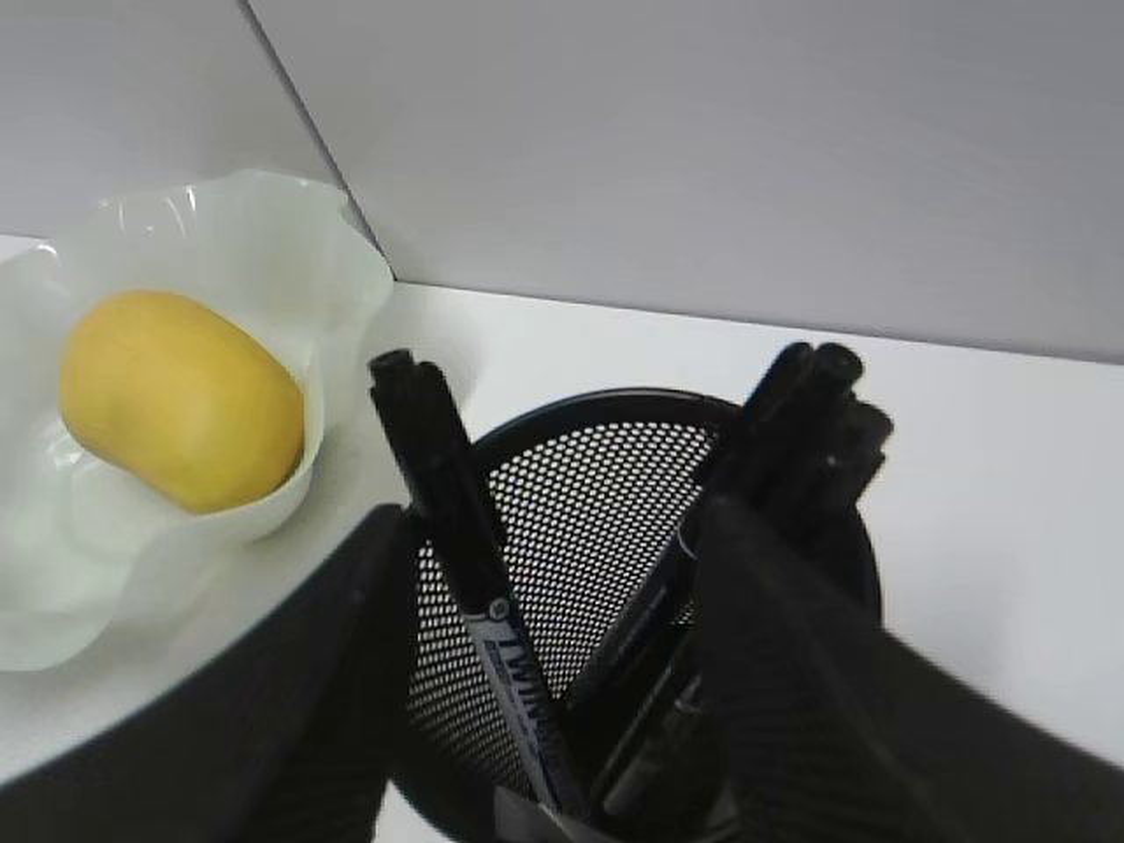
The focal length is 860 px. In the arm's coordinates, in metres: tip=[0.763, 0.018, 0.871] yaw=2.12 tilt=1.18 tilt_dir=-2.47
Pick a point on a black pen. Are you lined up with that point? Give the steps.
Black pen: pixel (461, 529)
Going straight down, the gripper lands at: (616, 677)
Offset right in the image: about -0.011 m
Offset up in the image: about 0.003 m
Image right, in the arm's axes = (cos(yaw), sin(yaw)) = (cos(2.12), sin(2.12)) = (-0.522, 0.853)
Image up, in the arm's axes = (-sin(yaw), cos(yaw)) = (-0.853, -0.522)
Move = offset right * image right + offset up * image up = -0.011 * (-0.522, 0.853) + 0.003 * (-0.853, -0.522) = (0.003, -0.011) m
Goal = tip + move = (0.763, 0.018) + (0.003, -0.011) = (0.766, 0.007) m
Length of the move = sqrt(0.003^2 + (-0.011)^2) = 0.011 m
Lined up (within 0.02 m)? 0.011 < 0.02, so yes
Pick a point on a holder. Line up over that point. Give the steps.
Holder: pixel (598, 476)
Going straight down, the gripper lands at: (616, 677)
Offset right in the image: about 0.000 m
Offset up in the image: about 0.037 m
Image right, in the arm's axes = (cos(yaw), sin(yaw)) = (cos(2.12), sin(2.12)) = (-0.522, 0.853)
Image up, in the arm's axes = (-sin(yaw), cos(yaw)) = (-0.853, -0.522)
Move = offset right * image right + offset up * image up = 0.000 * (-0.522, 0.853) + 0.037 * (-0.853, -0.522) = (-0.032, -0.019) m
Goal = tip + move = (0.763, 0.018) + (-0.032, -0.019) = (0.731, -0.001) m
Length of the move = sqrt((-0.032)^2 + (-0.019)^2) = 0.037 m
Lined up before moving (within 0.02 m)? 0.037 >= 0.02, so no
